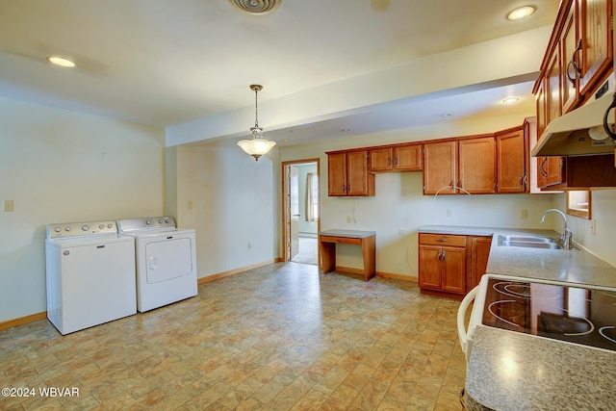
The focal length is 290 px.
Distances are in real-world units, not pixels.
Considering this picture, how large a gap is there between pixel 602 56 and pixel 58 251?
4.12 metres

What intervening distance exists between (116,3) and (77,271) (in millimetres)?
2589

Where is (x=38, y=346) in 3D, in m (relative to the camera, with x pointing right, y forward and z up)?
(-2.51, 2.66, -1.30)

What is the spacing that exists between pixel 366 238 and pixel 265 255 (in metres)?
2.20

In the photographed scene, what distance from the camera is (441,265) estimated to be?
375cm

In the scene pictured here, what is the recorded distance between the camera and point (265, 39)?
2008 millimetres

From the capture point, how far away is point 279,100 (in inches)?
123

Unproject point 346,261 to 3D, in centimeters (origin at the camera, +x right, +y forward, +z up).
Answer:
(70, 516, -101)

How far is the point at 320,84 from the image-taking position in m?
2.78

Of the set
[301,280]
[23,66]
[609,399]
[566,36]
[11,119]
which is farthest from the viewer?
[301,280]

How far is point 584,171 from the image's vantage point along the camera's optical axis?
149 cm

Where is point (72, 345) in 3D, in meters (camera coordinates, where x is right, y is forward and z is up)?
(-2.19, 2.67, -1.30)

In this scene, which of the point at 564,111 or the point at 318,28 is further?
the point at 318,28

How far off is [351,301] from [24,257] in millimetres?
3803

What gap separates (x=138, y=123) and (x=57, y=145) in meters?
1.01

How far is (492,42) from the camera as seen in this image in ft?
6.60

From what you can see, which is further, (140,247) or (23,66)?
(140,247)

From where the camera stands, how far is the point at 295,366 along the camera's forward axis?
2270 millimetres

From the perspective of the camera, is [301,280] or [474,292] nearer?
[474,292]

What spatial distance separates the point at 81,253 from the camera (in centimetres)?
296

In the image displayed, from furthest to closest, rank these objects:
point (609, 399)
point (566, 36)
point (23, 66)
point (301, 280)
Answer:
point (301, 280) > point (23, 66) > point (566, 36) > point (609, 399)

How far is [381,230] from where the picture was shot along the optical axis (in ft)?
15.8

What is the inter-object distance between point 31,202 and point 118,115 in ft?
4.60
